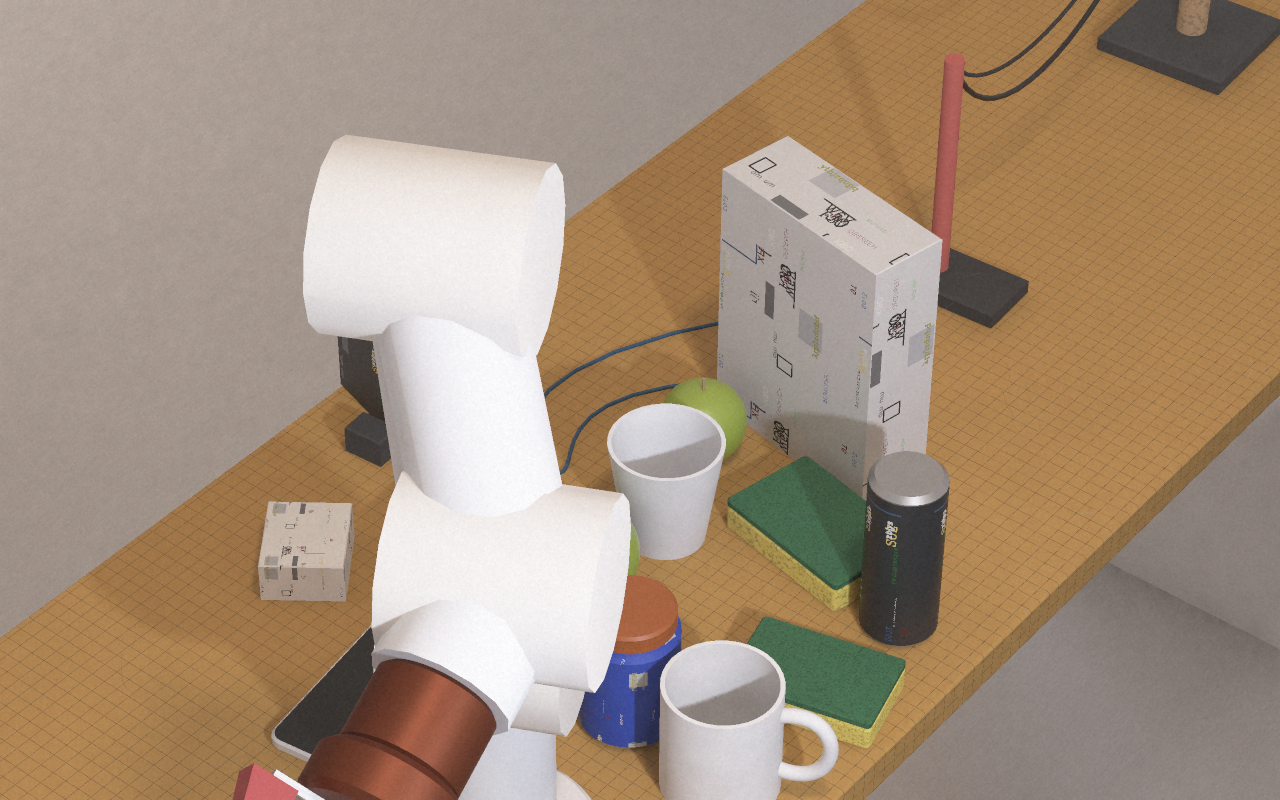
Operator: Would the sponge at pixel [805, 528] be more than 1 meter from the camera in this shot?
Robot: yes
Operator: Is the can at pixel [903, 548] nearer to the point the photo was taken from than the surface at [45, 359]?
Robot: yes
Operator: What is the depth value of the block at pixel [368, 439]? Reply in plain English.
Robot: Its depth is about 2.43 meters.
